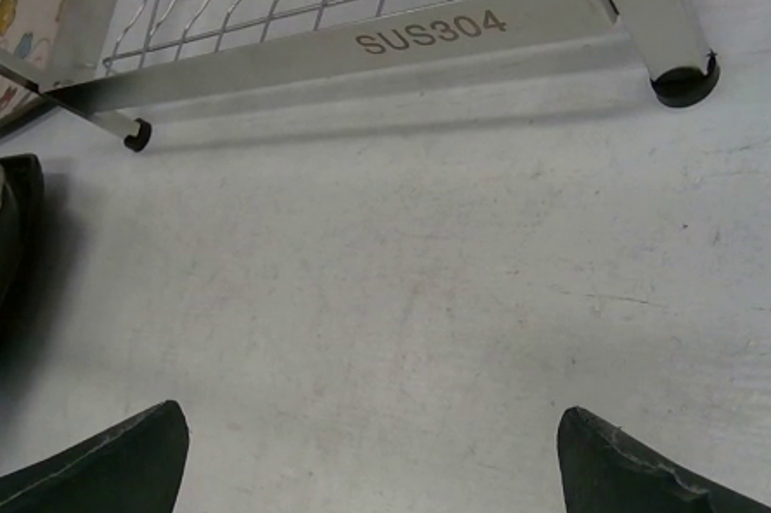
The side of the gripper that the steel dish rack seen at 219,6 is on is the left.
